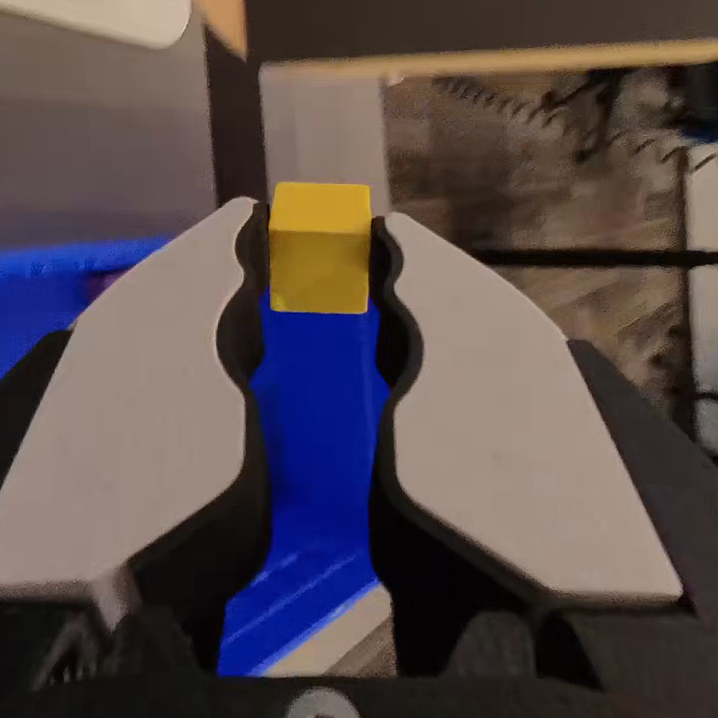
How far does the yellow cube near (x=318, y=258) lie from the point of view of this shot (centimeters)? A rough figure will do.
13 cm
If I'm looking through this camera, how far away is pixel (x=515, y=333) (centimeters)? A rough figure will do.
10 cm
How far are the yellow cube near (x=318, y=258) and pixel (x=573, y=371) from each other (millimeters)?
57 mm
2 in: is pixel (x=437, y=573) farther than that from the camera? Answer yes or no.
yes
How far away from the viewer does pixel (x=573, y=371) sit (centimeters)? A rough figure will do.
9 cm
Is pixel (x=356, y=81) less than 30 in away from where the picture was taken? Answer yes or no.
yes
